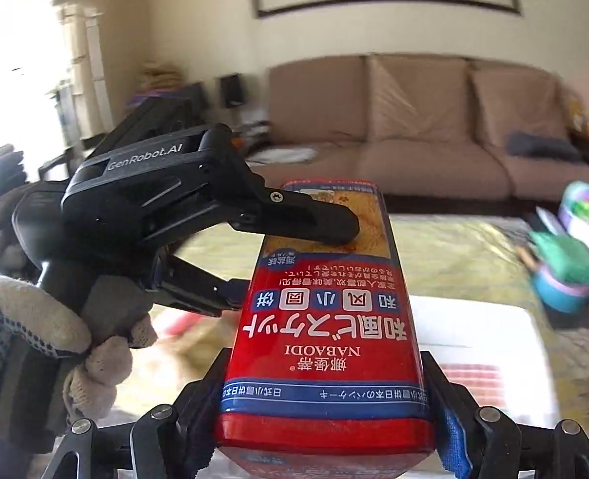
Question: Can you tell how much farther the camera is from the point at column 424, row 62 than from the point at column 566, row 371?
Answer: 1051 mm

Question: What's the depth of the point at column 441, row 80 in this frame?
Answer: 1278 mm

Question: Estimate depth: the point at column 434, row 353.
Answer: 331 mm

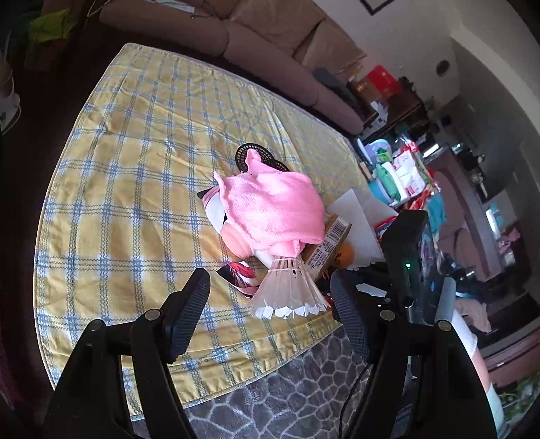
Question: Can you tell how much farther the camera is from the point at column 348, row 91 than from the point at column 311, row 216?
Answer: 1149 mm

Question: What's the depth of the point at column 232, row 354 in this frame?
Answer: 161 mm

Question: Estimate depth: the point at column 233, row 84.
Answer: 394 mm

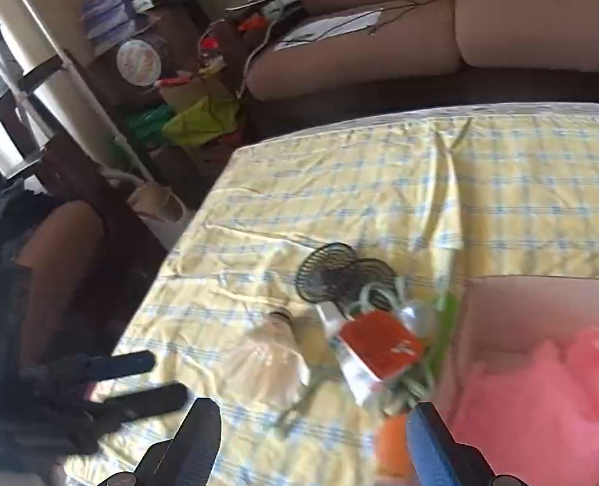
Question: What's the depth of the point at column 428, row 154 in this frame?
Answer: 450 mm

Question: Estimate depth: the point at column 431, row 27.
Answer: 881 mm

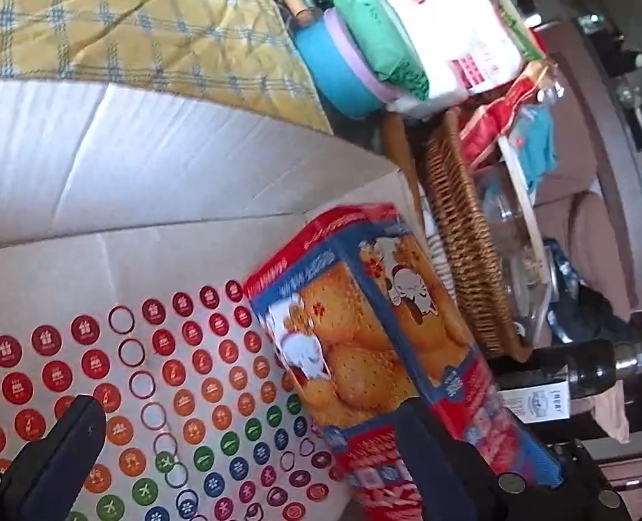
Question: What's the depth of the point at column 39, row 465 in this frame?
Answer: 62 mm

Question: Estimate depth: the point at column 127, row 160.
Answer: 109 mm

